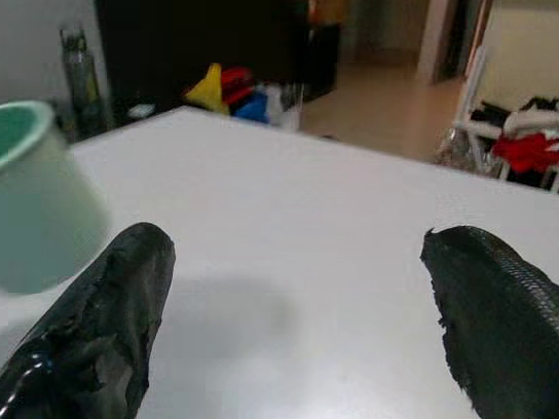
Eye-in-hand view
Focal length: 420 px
(1) Give me the range from the camera to point (258, 306). Measure in metres. Roughly is fine. Answer in a sentence.
Solution: The depth is 0.32m.
(2) Give me the range from the camera to point (100, 370). Measure in metres. Roughly is fine. Answer in a sentence.
Solution: The depth is 0.06m.
(3) Give me the range from the camera to point (528, 354). Measure in metres. Roughly is fine. Answer in a sentence.
Solution: The depth is 0.07m.
(4) Give me the range from the camera to point (283, 405). Measure in metres. Roughly is fine. Answer in a sentence.
Solution: The depth is 0.25m.
(5) Give me the range from the camera to point (139, 392). Measure in metres. Roughly is fine. Answer in a sentence.
Solution: The depth is 0.08m.
(6) Give me the range from the camera to point (125, 416). Measure in metres. Roughly is fine. Answer in a sentence.
Solution: The depth is 0.07m.
